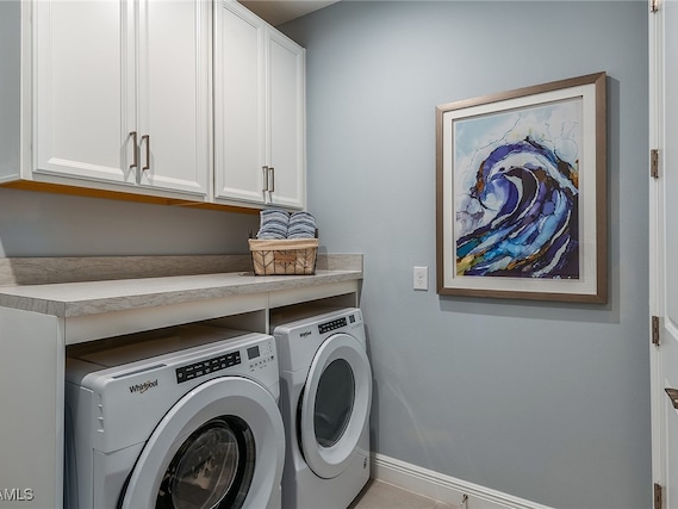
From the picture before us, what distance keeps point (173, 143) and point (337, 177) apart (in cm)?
93

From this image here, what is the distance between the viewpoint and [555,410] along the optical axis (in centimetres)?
176

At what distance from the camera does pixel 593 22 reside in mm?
1646

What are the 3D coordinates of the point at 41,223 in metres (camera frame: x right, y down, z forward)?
(-1.12, -0.12, 1.52)

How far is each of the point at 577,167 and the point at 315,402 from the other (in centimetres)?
144

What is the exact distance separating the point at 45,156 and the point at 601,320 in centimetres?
208

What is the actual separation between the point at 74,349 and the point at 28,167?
598 millimetres

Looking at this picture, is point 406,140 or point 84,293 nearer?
point 84,293

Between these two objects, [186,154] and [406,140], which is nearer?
[186,154]

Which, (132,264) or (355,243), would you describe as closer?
(132,264)

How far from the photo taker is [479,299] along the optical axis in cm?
192

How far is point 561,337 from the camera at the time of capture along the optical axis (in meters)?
1.74

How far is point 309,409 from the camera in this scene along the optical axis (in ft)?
5.34

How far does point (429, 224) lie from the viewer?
2.03 m

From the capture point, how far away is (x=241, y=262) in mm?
2358

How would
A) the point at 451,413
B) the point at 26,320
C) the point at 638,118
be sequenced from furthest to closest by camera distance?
the point at 451,413 → the point at 638,118 → the point at 26,320

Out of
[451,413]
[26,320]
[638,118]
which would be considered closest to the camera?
[26,320]

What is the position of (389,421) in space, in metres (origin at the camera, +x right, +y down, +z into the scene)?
(0.26, 0.89, 2.18)

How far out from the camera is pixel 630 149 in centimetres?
158

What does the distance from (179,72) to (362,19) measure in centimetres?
109

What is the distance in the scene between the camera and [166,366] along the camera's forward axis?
1.13m

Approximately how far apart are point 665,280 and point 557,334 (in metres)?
0.53

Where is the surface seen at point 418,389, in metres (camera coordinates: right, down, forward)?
(0.40, 0.68, 2.09)
